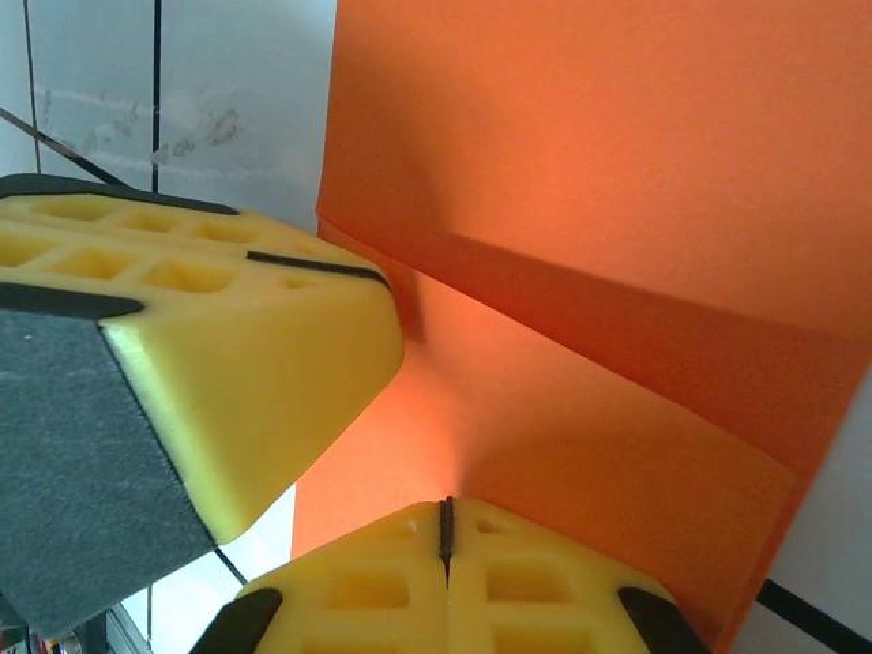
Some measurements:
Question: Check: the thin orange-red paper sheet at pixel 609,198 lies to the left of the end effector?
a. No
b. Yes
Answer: a

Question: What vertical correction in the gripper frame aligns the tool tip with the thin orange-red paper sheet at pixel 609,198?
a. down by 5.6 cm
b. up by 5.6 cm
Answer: b

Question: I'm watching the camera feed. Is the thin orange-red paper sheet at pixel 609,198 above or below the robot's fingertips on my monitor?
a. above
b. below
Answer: a

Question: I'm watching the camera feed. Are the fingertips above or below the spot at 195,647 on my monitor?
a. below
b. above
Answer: b

